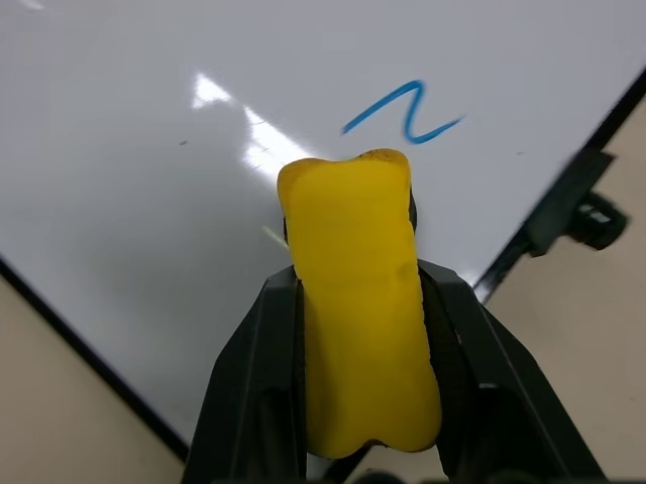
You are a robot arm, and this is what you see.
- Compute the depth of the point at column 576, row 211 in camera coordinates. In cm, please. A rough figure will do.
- 11 cm
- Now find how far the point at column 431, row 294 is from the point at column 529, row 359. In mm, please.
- 21 mm
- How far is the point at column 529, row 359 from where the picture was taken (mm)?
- 65 mm
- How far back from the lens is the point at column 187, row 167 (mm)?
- 130 mm
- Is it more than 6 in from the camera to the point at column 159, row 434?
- nope
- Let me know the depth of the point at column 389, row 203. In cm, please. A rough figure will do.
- 9 cm
